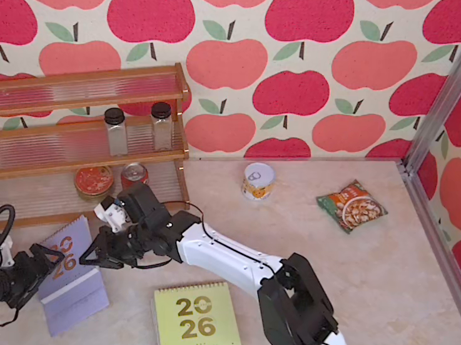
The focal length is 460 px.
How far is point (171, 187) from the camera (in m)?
1.18
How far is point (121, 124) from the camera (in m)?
0.97
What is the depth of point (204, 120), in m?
1.17
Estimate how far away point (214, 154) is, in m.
1.25
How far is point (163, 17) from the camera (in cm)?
97.4
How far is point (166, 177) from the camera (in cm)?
118.8
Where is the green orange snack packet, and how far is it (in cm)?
(350, 207), 109.3 cm
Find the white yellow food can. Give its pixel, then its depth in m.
(258, 177), 1.113 m
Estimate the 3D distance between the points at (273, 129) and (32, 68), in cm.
61.4
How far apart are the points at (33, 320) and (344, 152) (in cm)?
90.5
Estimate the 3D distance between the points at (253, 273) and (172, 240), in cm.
16.8
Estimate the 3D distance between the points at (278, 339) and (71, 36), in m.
0.76
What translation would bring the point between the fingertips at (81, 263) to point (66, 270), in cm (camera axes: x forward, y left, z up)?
1.4, 3.4, -1.6
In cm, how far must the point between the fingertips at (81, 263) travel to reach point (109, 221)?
11.0
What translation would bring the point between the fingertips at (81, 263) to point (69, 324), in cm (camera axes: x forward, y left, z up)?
-1.6, 2.1, -12.1
